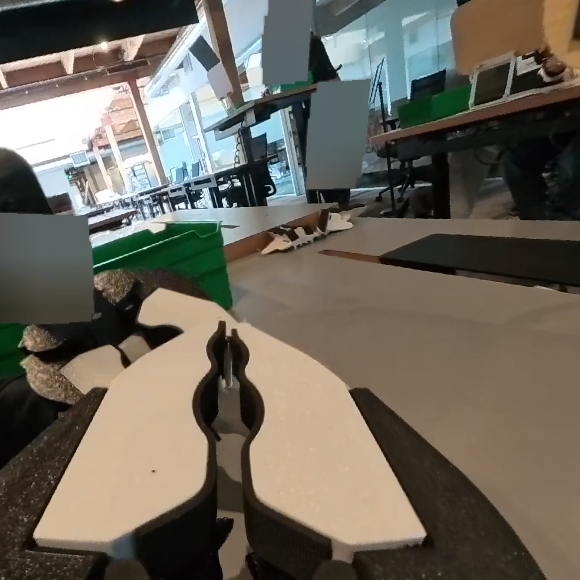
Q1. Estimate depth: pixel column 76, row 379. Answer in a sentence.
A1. It's roughly 17.1 centimetres from the lens.

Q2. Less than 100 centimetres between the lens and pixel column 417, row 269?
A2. yes

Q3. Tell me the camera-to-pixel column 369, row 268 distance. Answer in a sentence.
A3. Pixel column 369, row 268 sits about 53.1 centimetres away.

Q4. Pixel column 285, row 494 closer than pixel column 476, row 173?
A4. yes

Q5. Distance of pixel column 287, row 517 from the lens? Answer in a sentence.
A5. It's 6.1 centimetres away.

